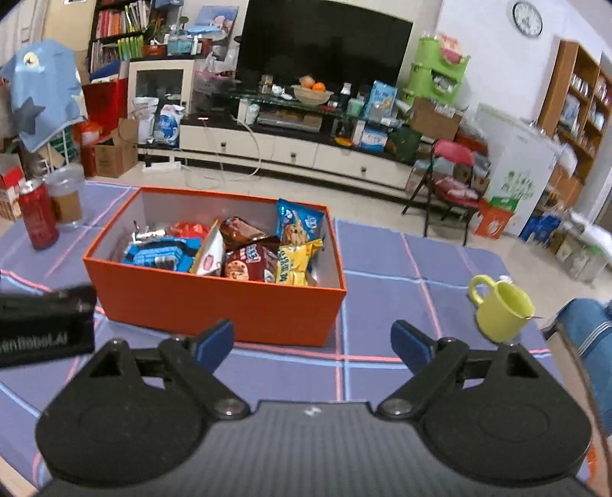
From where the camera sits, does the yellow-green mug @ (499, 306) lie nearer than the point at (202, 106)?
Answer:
yes
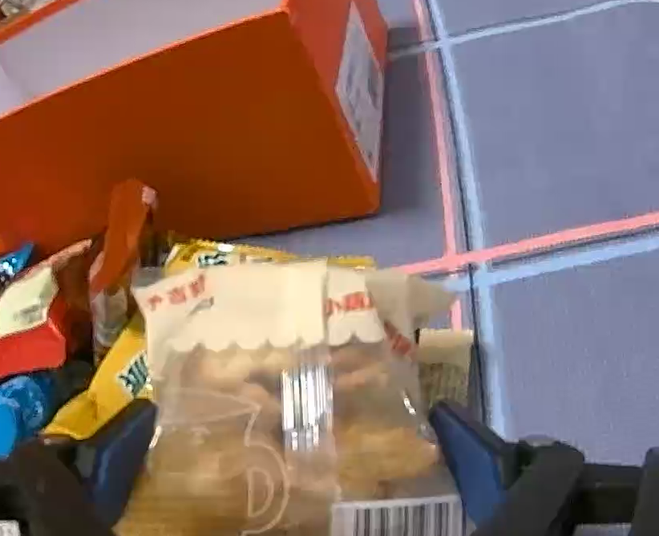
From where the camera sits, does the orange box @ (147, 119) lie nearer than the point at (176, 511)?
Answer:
no
